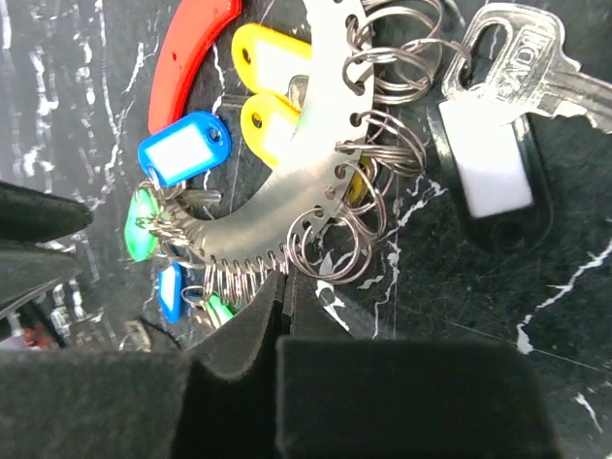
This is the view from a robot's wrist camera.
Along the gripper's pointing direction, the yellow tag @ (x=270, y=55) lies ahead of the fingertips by 4.3cm.
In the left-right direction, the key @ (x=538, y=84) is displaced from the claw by 5.9cm to the right.
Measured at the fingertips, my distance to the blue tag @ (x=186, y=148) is 6.8cm.
